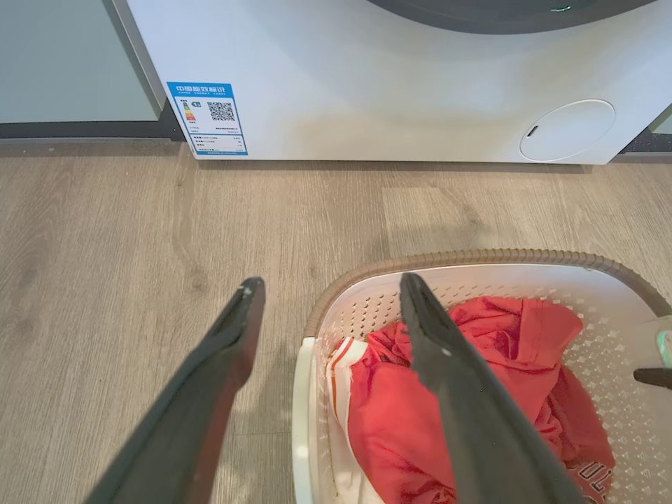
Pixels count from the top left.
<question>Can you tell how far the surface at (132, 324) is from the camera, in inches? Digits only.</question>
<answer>15</answer>
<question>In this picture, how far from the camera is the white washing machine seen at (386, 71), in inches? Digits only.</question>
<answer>13</answer>
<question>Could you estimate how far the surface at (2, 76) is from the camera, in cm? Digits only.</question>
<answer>34</answer>
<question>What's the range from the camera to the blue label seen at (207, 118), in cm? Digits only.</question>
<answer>39</answer>
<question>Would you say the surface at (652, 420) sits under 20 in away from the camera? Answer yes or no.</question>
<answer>Yes.</answer>
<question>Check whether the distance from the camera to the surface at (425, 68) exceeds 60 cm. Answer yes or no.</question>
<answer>No.</answer>
